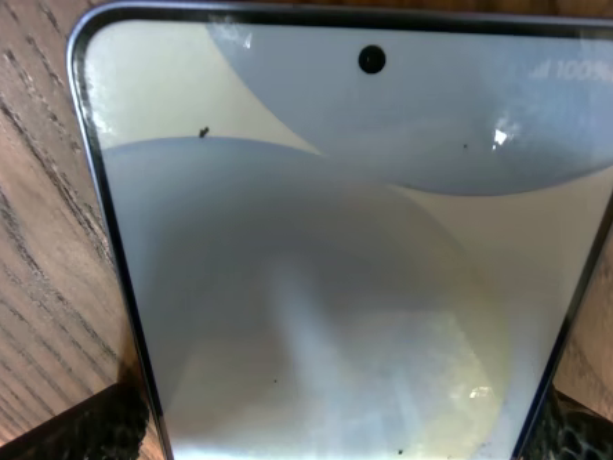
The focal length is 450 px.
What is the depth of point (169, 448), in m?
0.10
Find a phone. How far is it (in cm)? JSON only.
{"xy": [362, 163], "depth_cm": 6.4}
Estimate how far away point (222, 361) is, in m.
0.08
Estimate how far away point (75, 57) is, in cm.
5.9
